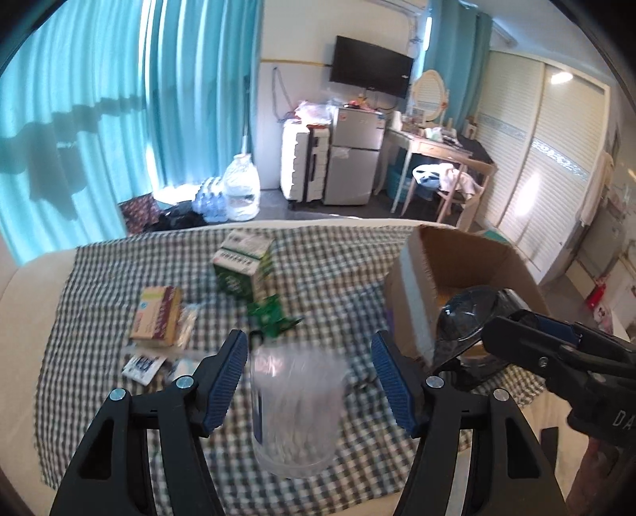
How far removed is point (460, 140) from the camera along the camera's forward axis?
1756 millimetres

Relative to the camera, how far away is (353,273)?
485 millimetres

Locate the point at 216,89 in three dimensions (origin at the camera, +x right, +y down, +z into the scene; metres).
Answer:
(-0.730, -1.444, 1.437)

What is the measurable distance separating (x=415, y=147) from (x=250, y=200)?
4.398ft

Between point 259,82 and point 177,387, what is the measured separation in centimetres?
206.1

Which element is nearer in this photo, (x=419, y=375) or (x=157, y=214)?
(x=419, y=375)

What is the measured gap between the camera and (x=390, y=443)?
0.892ft

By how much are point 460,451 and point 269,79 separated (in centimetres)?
219.5

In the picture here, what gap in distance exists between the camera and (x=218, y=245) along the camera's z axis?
1.627 ft

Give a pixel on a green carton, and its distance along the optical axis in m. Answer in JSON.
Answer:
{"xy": [244, 266], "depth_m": 0.368}

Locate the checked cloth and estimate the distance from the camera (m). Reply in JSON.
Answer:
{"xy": [318, 258], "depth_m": 0.512}

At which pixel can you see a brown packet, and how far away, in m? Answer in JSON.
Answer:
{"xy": [157, 313], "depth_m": 0.348}

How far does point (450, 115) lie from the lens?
1742 mm

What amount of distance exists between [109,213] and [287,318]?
134.4 centimetres

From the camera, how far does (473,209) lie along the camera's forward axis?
1.556m

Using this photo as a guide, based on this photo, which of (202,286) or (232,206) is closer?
(202,286)

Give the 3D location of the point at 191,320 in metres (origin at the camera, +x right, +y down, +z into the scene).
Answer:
(-0.202, 0.084, 0.385)

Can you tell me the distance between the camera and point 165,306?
1.177 feet

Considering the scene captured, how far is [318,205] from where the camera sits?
192.4 centimetres

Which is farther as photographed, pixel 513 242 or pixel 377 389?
pixel 513 242
